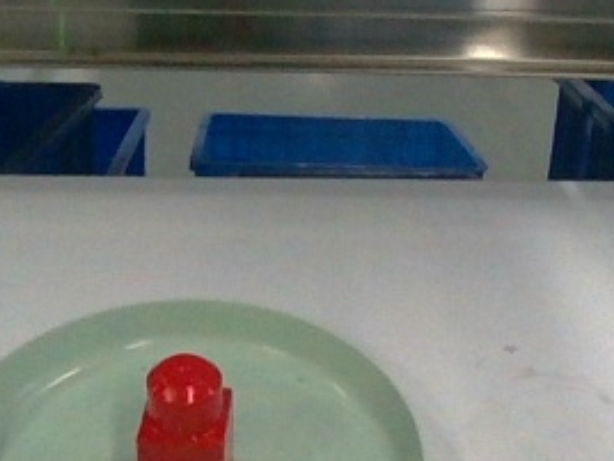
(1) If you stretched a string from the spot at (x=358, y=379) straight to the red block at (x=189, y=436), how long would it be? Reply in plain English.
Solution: Approximately 0.098 meters.
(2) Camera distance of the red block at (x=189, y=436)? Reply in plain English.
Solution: It's 0.313 meters away.
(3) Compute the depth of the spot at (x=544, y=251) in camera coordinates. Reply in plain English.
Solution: Close to 0.519 meters.
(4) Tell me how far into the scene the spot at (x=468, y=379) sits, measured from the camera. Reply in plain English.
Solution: Maybe 0.413 meters.
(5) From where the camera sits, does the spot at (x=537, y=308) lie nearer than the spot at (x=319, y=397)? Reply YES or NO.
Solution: NO
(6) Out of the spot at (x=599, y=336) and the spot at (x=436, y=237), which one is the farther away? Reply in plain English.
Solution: That's the spot at (x=436, y=237).
